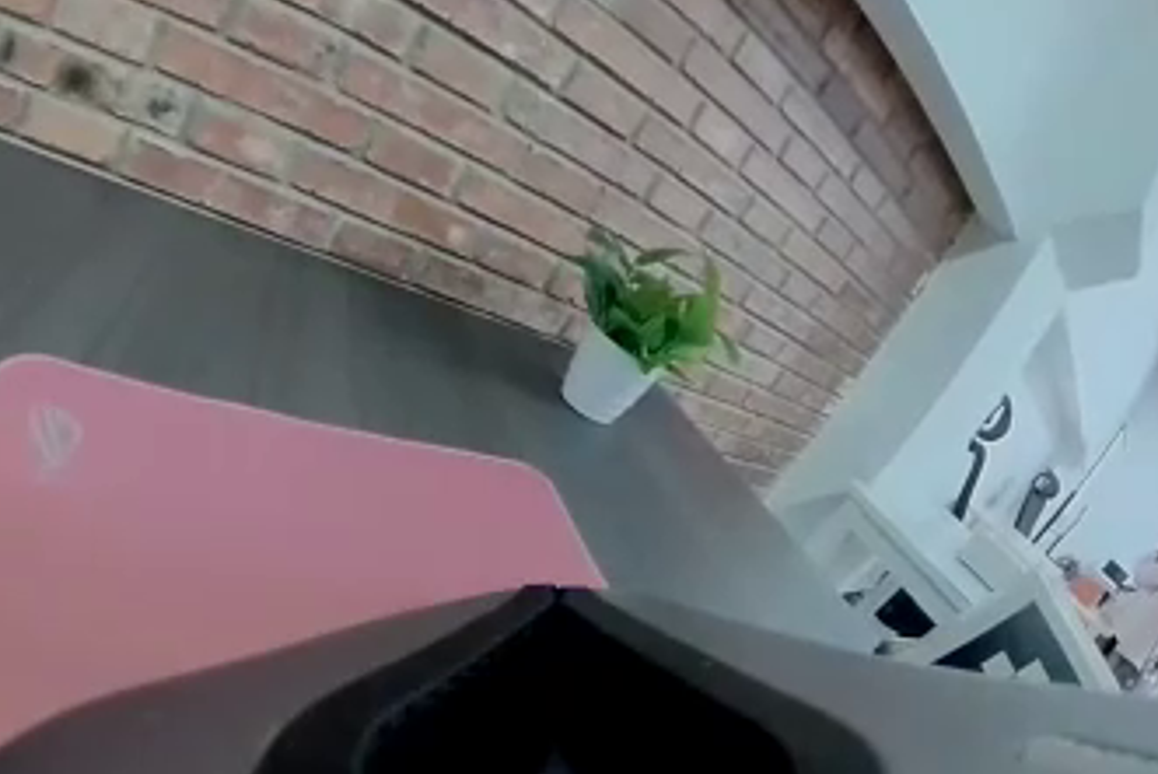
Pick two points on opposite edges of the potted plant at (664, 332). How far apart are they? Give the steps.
Actual size ≈ 15.2 cm
Edge pixels: (592, 324), (728, 340)
Size in the image = √((728 - 592)² + (340 - 324)²) = 137 px
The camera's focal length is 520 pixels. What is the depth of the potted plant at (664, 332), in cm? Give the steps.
Distance from the camera = focal length · actual size / size in the image = 520 · 15.2 / 137 = 57.7 cm
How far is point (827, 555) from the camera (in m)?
1.015
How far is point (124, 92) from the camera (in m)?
0.423
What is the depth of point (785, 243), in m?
0.866
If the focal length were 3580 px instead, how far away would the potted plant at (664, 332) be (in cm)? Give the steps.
Distance from the camera = focal length · actual size / size in the image = 3580 · 15.2 / 137 = 397.2 cm
